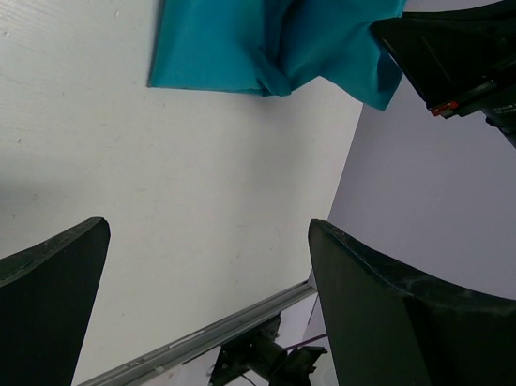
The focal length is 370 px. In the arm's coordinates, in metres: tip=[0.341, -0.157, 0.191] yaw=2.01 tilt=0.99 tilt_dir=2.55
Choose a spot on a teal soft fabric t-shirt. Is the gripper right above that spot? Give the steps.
Teal soft fabric t-shirt: at (252, 25)
Spot straight below the gripper: (9, 143)
Offset right in the image ≈ 0.245 m
Offset up in the image ≈ 0.067 m
Image right, in the arm's axes = (cos(yaw), sin(yaw)) = (cos(2.01), sin(2.01)) = (-0.425, 0.905)
Image up, in the arm's axes = (-sin(yaw), cos(yaw)) = (-0.905, -0.425)
Move = offset right × image right + offset up × image up = 0.245 × (-0.425, 0.905) + 0.067 × (-0.905, -0.425) = (-0.165, 0.193) m
Target = tip + move = (0.341, -0.157) + (-0.165, 0.193) = (0.176, 0.036) m
Distance to move = √((-0.165)² + 0.193²) = 0.254 m
Lined up (within 0.02 m)? 0.254 ≥ 0.02, so no
